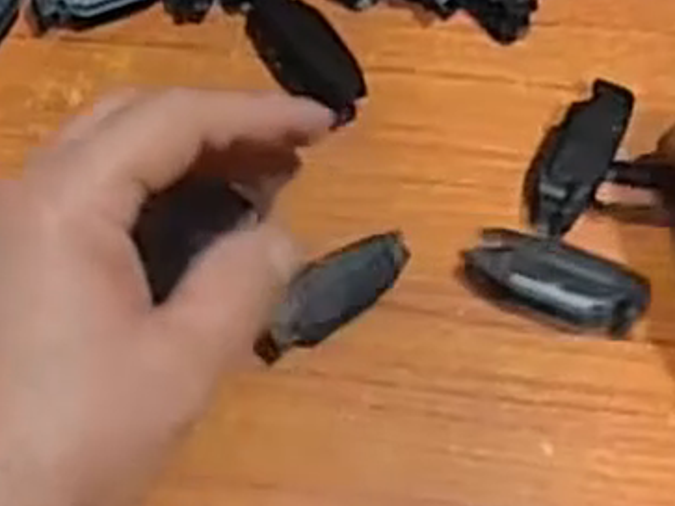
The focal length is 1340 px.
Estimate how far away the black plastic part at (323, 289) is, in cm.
38.1
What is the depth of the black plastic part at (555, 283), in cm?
38.0
